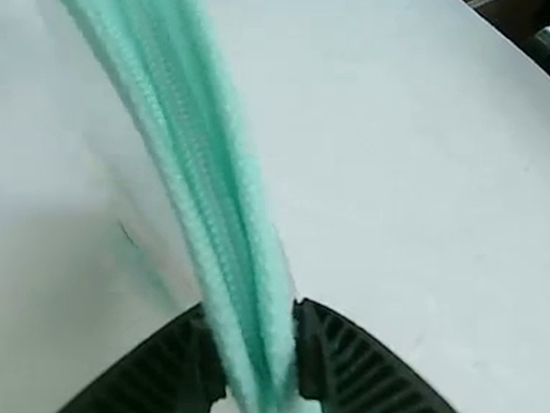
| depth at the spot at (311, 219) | 12.9 in |
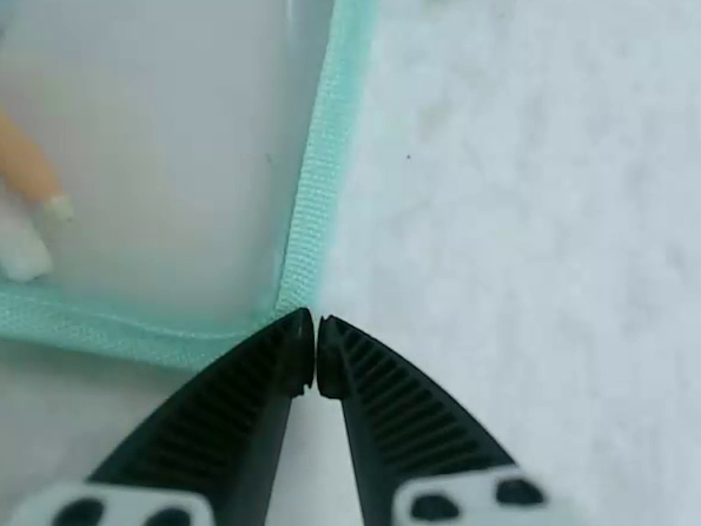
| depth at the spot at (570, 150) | 6.9 in |
